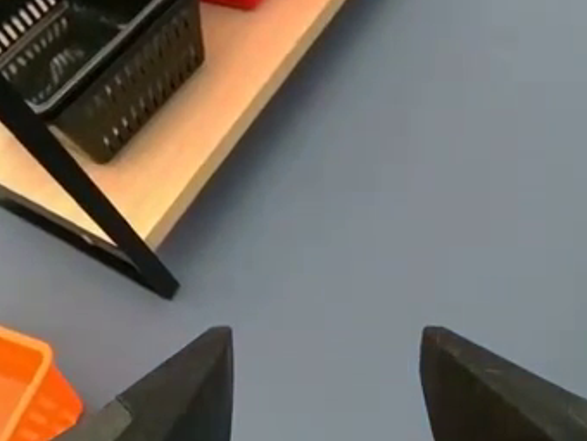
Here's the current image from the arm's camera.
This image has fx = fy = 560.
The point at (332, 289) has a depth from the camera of 28 centimeters.
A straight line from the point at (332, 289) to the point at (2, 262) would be 20 centimeters long.
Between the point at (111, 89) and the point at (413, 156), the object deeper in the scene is the point at (413, 156).
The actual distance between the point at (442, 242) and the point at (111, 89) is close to 18 centimeters.
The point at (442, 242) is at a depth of 28 centimeters.
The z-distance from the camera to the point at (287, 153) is 33 centimeters.
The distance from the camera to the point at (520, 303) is 26 centimeters.
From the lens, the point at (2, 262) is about 33 centimeters away.
